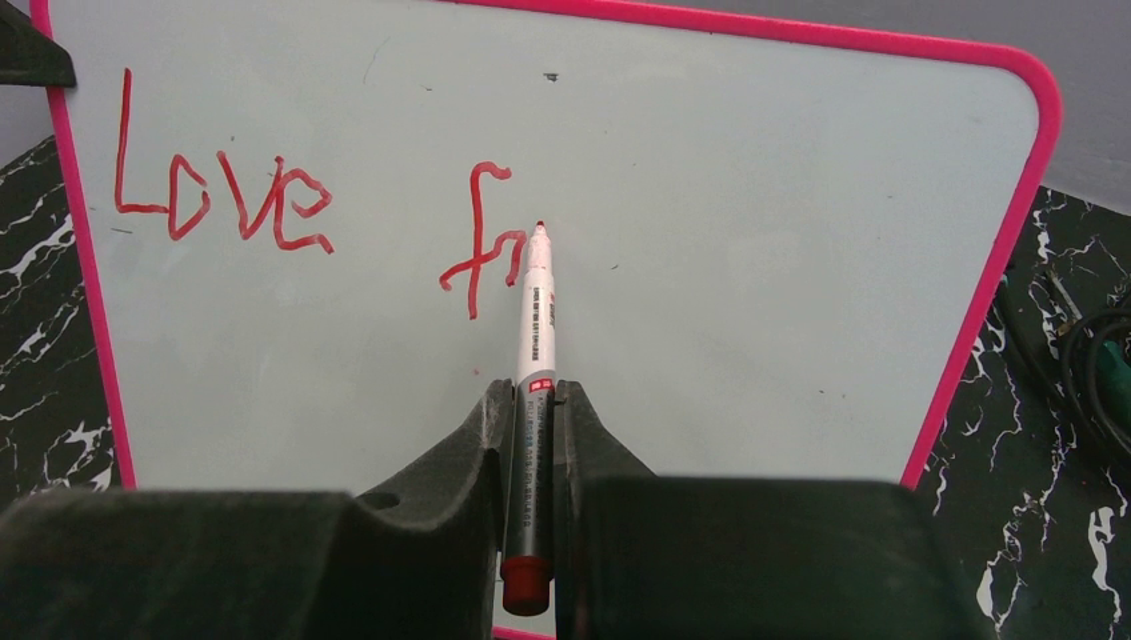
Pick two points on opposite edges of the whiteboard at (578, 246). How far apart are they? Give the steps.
Actual size ≈ 35.2 cm
Endpoints: (80, 246), (1011, 246)
Apparent size = 1011 − 80 = 931 px
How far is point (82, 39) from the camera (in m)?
0.206
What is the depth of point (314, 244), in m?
0.222
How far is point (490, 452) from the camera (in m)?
0.095
